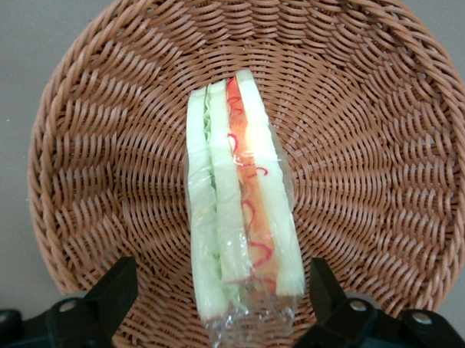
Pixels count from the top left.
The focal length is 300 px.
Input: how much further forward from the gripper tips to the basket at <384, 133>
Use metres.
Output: approximately 0.078 metres
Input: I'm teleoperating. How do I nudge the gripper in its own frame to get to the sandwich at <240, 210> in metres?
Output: 0.009 metres to the right; 0.036 metres up; 0.019 metres back
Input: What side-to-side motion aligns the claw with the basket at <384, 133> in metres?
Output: 0.118 metres to the right
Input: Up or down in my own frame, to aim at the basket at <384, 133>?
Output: up
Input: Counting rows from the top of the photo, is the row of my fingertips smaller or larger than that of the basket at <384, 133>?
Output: larger
